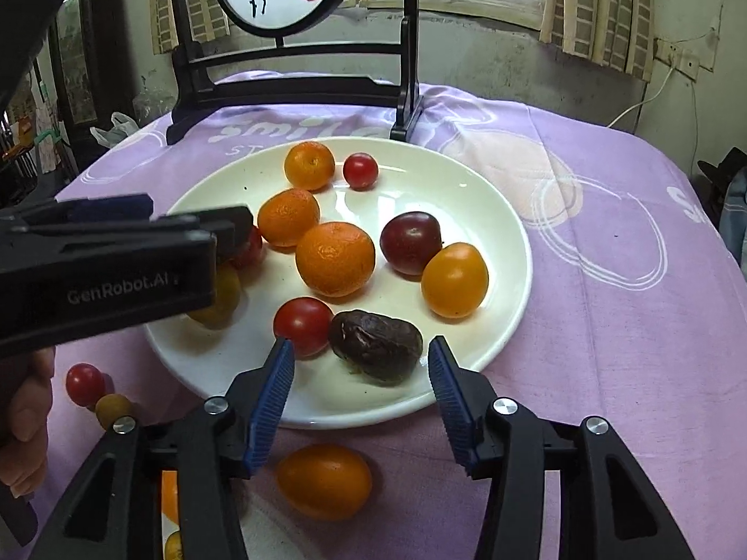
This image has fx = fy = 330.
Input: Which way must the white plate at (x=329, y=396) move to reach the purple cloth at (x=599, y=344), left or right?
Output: Right.
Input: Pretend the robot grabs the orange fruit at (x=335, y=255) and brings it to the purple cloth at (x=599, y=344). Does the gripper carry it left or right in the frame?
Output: Right.
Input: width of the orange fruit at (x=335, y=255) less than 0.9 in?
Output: No.
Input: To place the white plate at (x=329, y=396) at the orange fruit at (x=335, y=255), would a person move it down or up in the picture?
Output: Up.
